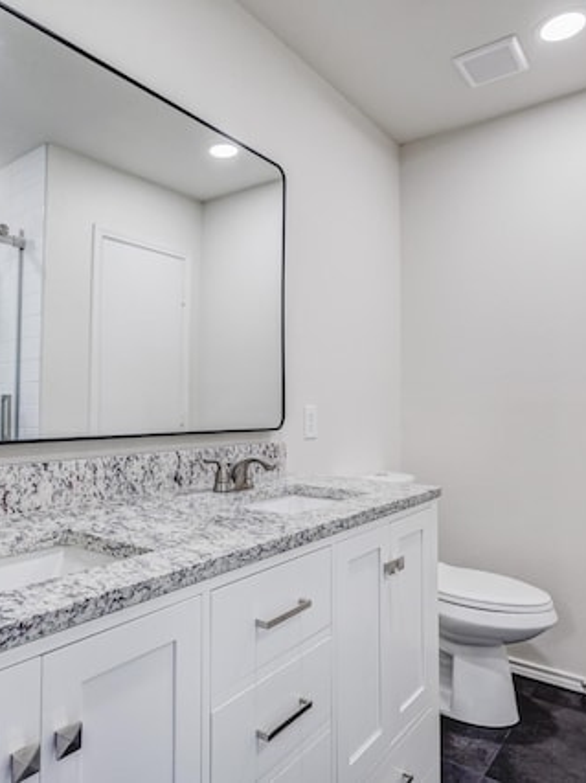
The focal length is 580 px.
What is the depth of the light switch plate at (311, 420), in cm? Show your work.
Endpoints: (311, 404), (311, 440)
Actual size: about 13.4 cm
Apparent size = 440 - 404 = 36 px
Depth = focal length * actual size / apparent size = 580 * 13.4 / 36 = 215.9 cm
